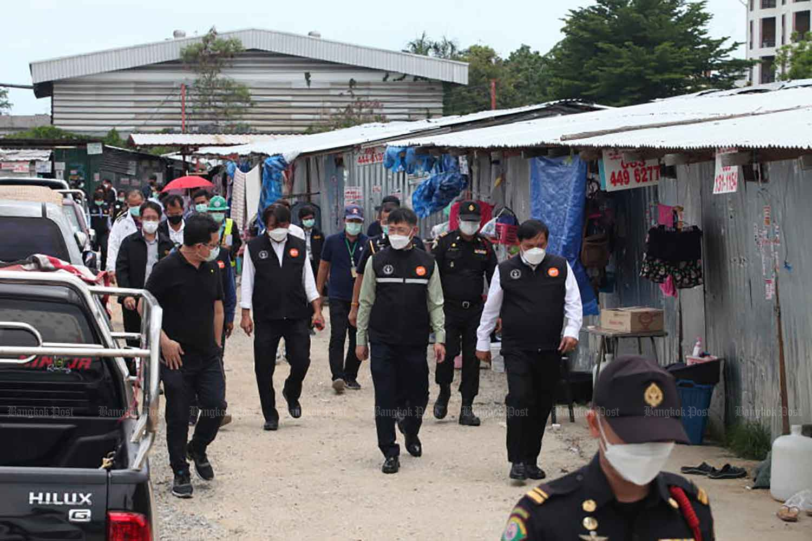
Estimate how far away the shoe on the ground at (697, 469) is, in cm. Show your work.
Endpoints: (681, 467), (715, 470)
Physical size ≈ 24.9 cm
Size in the image = √((715 − 681)² + (470 − 467)²) = 34 px
Focal length ≈ 1270 px
Distance = focal length × physical size / size in the image = 1270 × 24.9 / 34 = 930.1 cm
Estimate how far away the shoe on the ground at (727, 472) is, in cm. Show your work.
Endpoints: (708, 474), (747, 474)
Physical size ≈ 27.6 cm
Size in the image = 747 − 708 = 39 px
Distance = focal length × physical size / size in the image = 1270 × 27.6 / 39 = 898.8 cm
